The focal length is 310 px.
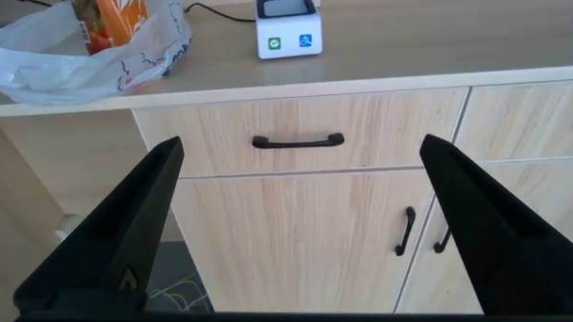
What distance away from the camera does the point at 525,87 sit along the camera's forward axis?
1.247 feet

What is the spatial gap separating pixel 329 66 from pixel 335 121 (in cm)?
7.1

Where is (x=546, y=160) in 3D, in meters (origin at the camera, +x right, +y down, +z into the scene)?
(0.392, -0.001, 0.468)

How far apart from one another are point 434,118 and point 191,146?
0.33 metres

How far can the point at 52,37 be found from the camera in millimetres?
445

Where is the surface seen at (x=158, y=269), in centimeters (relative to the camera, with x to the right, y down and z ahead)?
(-48.1, 41.2, 115.8)

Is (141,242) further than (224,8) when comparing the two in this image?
No

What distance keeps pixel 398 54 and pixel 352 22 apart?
13.8 centimetres

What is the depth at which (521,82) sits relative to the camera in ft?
1.22

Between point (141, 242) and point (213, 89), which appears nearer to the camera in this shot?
point (141, 242)

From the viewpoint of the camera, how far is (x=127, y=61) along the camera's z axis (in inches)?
13.46

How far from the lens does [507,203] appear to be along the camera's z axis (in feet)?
0.28

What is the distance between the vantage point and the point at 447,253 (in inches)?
22.95

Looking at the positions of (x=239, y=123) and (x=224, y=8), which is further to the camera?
(x=224, y=8)

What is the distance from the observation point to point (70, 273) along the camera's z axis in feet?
0.21

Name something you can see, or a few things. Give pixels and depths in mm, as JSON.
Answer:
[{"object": "black drawer handle", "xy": [263, 142], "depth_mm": 413}]

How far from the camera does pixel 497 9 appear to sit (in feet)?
1.74

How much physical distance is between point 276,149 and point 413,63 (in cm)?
20.7
